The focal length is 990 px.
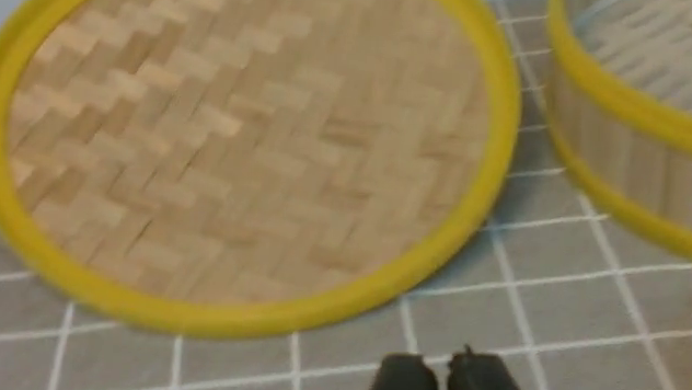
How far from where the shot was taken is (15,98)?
508 millimetres

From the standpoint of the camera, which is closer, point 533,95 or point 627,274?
point 627,274

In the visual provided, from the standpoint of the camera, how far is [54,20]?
537 mm

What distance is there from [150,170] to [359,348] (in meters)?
0.149

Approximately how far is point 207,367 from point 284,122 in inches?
5.93

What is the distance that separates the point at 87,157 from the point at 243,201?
81mm

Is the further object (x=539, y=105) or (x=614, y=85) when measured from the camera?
(x=539, y=105)

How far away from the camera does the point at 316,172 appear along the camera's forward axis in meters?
0.488

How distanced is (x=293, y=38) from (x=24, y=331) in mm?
207

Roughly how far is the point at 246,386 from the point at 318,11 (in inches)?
9.05

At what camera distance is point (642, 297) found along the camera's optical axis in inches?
16.63

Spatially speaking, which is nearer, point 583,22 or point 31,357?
point 31,357

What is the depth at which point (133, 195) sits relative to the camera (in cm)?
48.0

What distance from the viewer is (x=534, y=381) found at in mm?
390

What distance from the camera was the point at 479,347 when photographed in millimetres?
407

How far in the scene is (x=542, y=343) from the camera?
0.406 meters

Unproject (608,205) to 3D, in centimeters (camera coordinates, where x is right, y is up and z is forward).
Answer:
(12.5, -0.5, 46.3)

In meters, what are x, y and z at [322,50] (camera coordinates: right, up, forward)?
(-0.013, 0.078, 0.533)

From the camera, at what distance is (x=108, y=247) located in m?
0.457

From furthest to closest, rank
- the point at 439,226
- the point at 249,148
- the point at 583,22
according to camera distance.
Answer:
1. the point at 583,22
2. the point at 249,148
3. the point at 439,226

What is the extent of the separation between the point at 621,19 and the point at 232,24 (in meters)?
0.221

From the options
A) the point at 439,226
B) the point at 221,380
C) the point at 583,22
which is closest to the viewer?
the point at 221,380

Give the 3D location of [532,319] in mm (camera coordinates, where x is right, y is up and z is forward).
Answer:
(80, -53, 418)
